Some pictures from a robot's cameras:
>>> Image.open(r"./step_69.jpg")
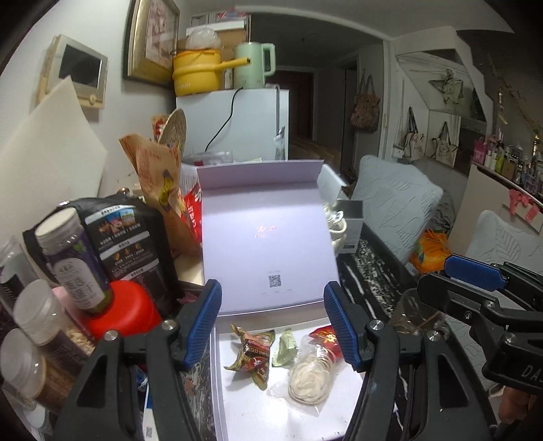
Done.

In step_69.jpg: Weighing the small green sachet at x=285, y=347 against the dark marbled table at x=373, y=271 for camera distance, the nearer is the small green sachet.
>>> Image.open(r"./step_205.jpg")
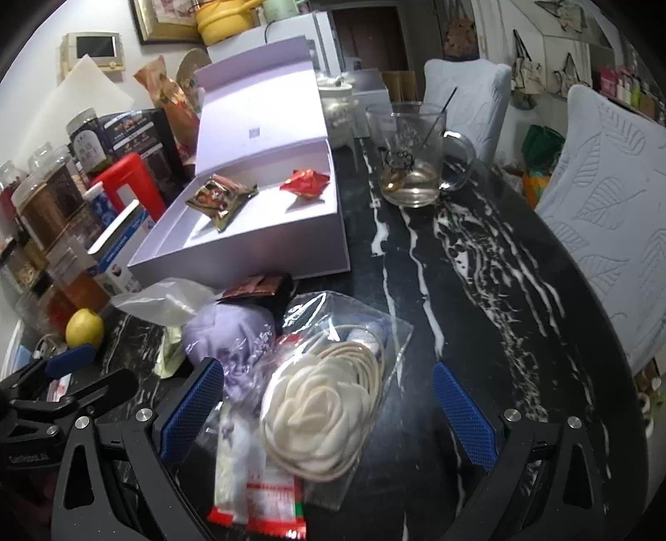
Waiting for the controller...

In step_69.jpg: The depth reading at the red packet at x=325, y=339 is 28.7 centimetres.
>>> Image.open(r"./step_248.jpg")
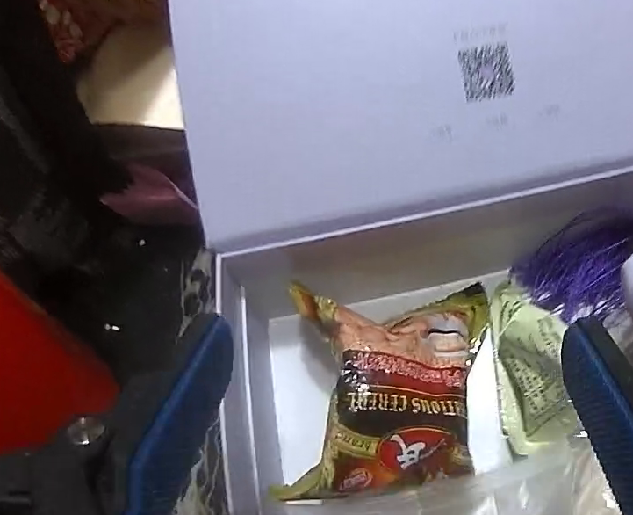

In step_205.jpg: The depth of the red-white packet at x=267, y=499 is 10.0 centimetres.
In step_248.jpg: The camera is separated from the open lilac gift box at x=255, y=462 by 17.8 centimetres.
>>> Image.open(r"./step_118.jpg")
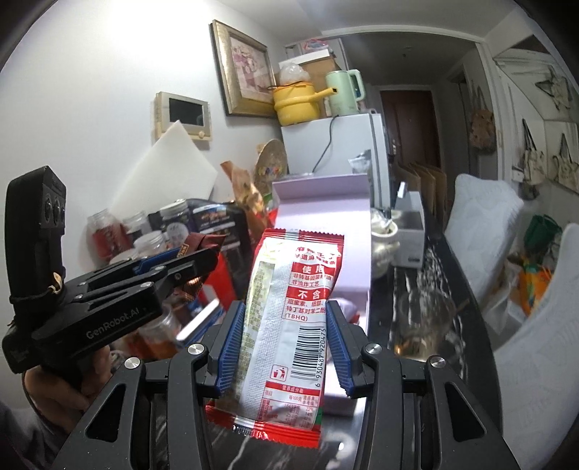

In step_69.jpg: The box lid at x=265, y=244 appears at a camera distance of 34.6 centimetres.
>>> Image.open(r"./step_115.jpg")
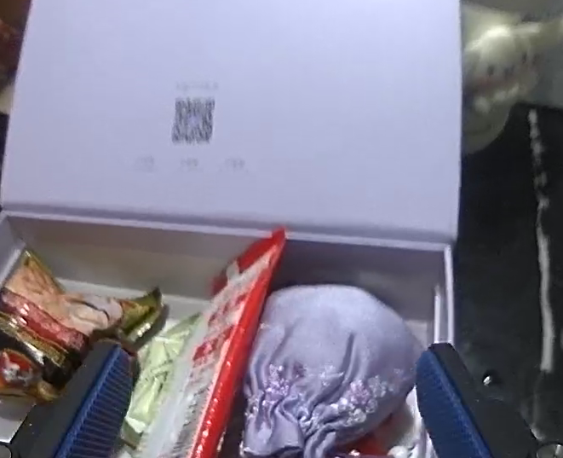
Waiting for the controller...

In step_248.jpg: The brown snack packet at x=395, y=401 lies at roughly 16.1 centimetres from the camera.
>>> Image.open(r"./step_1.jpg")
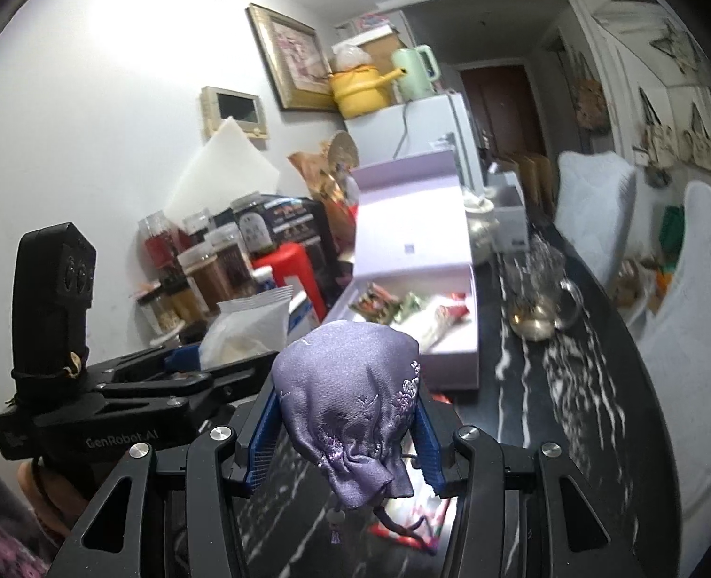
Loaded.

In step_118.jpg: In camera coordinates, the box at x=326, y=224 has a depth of 48.1 centimetres.
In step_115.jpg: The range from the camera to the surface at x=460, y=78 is 19.5 centimetres.
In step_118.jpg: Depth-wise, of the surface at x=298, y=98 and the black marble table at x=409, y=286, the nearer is the black marble table at x=409, y=286.
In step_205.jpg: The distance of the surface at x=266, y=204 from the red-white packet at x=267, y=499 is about 32.8 centimetres.
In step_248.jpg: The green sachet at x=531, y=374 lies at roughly 18.3 centimetres from the camera.
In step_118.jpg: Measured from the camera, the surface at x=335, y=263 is 13.4 centimetres away.
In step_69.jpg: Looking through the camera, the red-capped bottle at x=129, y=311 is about 18.7 centimetres away.
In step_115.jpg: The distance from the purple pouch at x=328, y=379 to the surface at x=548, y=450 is 8.6 centimetres.
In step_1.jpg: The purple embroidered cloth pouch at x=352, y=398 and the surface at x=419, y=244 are 46.0 centimetres apart.
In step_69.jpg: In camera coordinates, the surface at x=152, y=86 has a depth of 60.5 centimetres.
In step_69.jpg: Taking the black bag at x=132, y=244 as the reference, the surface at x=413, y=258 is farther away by 97.5 centimetres.
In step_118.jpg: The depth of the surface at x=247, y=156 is 92.5 centimetres.
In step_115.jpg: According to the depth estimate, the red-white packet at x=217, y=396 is 15.6 centimetres from the camera.
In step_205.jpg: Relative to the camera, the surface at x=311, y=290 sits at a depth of 21.4 centimetres.
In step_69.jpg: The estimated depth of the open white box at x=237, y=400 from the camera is 22.3 centimetres.
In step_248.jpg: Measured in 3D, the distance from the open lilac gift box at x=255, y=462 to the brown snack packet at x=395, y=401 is 5.6 centimetres.
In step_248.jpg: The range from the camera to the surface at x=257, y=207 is 19.2 centimetres.
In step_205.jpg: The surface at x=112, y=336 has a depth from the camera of 22.5 centimetres.
